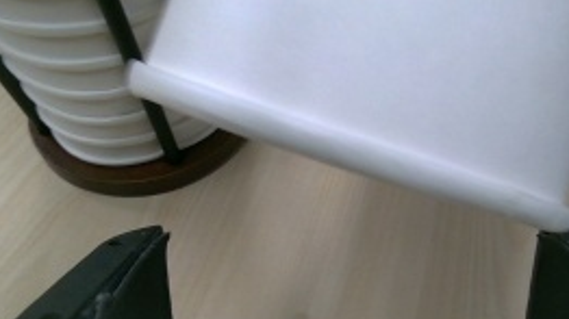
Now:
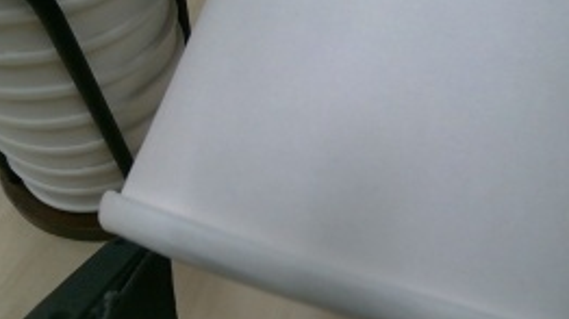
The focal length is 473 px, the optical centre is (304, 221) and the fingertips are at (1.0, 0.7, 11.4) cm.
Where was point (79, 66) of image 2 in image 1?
out of view
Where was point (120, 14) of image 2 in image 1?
out of view
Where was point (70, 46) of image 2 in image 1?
out of view
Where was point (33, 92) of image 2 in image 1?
[62, 27]
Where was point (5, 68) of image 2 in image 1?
out of view
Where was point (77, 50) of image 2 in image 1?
out of view
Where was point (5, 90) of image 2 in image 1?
[33, 25]
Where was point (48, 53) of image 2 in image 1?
out of view
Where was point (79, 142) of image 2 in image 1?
[109, 86]
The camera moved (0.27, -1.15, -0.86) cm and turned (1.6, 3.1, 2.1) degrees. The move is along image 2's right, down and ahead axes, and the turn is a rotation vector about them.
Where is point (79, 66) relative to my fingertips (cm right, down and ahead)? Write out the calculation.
In image 1: out of view, so can't triangulate
Depth ≈ 14.3 cm
Right of the camera = (x - centre x) · depth / focal length = (79 - 304) · 14.3 / 473 = -6.8 cm
Down from the camera = (y - centre y) · depth / focal length = (66 - 221) · 14.3 / 473 = -4.7 cm
Offset = (right, down, depth) - fingertips = (-6.8, -4.7, 14.3) - (1.0, 0.7, 11.4) = (-7.8, -5.4, 2.9) cm
Is that point where the fingertips would close? no
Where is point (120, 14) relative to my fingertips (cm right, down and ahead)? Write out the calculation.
In image 1: out of view, so can't triangulate
Depth ≈ 14.8 cm
Right of the camera = (x - centre x) · depth / focal length = (120 - 304) · 14.8 / 473 = -5.8 cm
Down from the camera = (y - centre y) · depth / focal length = (14 - 221) · 14.8 / 473 = -6.5 cm
Offset = (right, down, depth) - fingertips = (-5.8, -6.5, 14.8) - (1.0, 0.7, 11.4) = (-6.8, -7.2, 3.4) cm
Is that point where the fingertips would close? no
